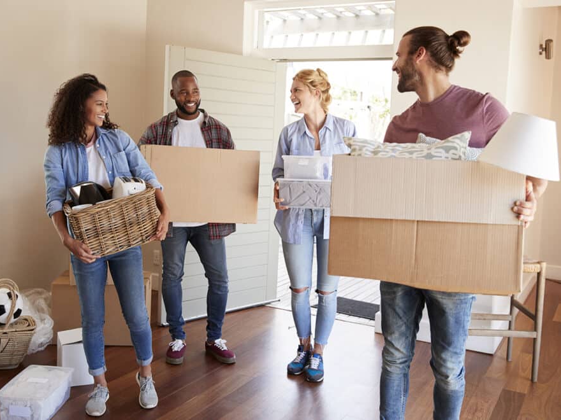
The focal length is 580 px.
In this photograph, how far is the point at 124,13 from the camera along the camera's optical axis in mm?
4357

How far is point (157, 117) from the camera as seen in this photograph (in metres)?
4.53

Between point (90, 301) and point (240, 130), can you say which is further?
point (240, 130)

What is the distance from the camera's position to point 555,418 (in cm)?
258

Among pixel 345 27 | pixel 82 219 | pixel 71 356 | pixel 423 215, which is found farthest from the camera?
pixel 345 27

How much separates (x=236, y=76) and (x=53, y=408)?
241 cm

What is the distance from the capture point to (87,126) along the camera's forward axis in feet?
7.53

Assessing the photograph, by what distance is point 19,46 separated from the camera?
3556mm

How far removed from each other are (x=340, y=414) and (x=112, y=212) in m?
1.30

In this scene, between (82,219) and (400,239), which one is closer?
(400,239)

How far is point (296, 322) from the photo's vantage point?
2937 millimetres

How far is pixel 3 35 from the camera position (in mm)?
3442

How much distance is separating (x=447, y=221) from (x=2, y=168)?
291 centimetres

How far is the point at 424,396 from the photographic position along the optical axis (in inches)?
108

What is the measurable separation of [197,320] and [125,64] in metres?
2.04

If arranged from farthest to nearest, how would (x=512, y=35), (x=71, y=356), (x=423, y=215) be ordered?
1. (x=512, y=35)
2. (x=71, y=356)
3. (x=423, y=215)

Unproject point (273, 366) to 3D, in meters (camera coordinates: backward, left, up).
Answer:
(-3.05, 0.04, -0.82)

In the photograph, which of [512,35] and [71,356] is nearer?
[71,356]

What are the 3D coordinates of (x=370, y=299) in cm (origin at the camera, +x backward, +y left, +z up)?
(-456, -70, -70)

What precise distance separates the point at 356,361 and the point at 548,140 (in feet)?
6.54

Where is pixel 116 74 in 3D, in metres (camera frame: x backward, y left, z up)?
(-4.35, 1.23, 1.02)

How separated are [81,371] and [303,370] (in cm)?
108

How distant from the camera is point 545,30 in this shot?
4.84 metres
